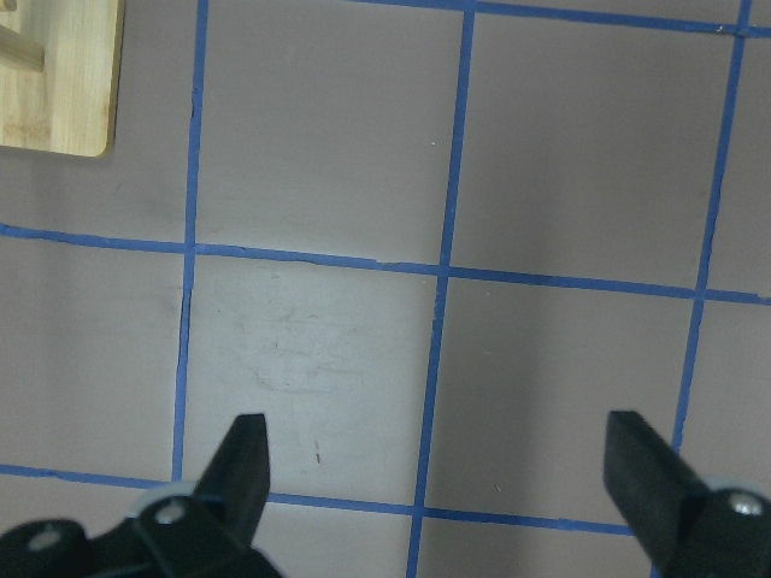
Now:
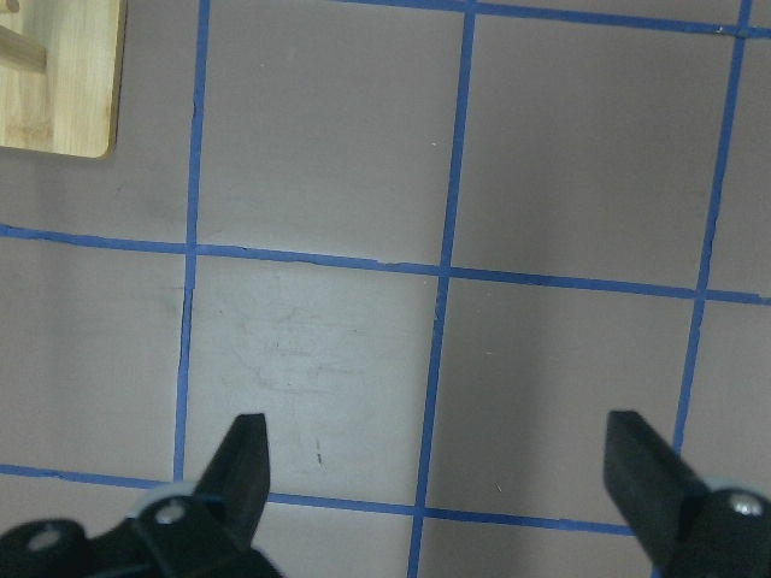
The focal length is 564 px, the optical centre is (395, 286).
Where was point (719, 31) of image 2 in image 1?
[719, 30]
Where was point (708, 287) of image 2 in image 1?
[708, 287]
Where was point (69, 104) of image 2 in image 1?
[67, 103]
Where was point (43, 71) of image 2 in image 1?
[42, 70]
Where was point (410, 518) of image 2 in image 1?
[409, 518]
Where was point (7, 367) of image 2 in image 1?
[5, 367]
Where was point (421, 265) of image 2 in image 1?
[420, 265]
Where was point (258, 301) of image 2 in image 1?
[257, 301]
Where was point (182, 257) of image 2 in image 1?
[181, 256]
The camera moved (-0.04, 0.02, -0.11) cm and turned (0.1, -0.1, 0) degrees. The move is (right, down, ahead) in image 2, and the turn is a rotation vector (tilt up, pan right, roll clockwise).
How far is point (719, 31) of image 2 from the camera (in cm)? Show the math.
In image 1: (719, 30)
Lens distortion: small
With the camera's turn undone = (719, 30) rotated by (-0.1, 0.1, 0) degrees = (720, 31)
Parallax in x = 720 - 719 = 1 px, too small to triangulate
Depth by eye: about 49.7 cm
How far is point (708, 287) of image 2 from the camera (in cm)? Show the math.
In image 1: (708, 287)
Lens distortion: small
With the camera's turn undone = (708, 287) rotated by (-0.1, 0.1, 0) degrees = (709, 288)
Parallax in x = 709 - 708 = 1 px, too small to triangulate
Depth by eye: about 52.2 cm
